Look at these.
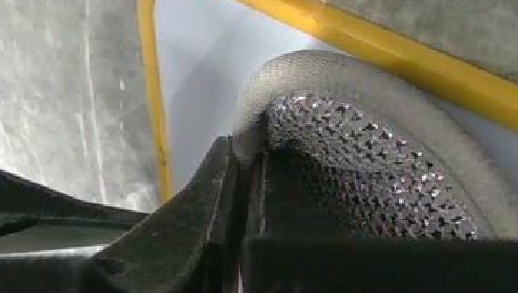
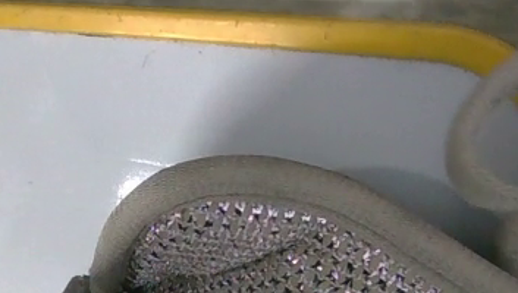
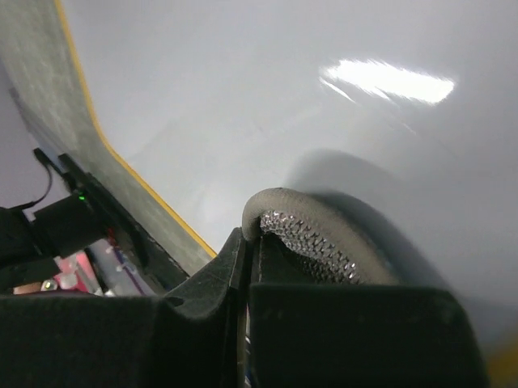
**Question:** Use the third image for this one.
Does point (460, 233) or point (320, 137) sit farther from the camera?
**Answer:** point (320, 137)

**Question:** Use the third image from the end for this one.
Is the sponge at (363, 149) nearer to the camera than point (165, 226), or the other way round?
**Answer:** point (165, 226)

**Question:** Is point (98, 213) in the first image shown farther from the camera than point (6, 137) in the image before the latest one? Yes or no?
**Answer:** yes

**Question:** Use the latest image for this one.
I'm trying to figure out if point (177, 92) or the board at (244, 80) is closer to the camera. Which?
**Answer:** board at (244, 80)

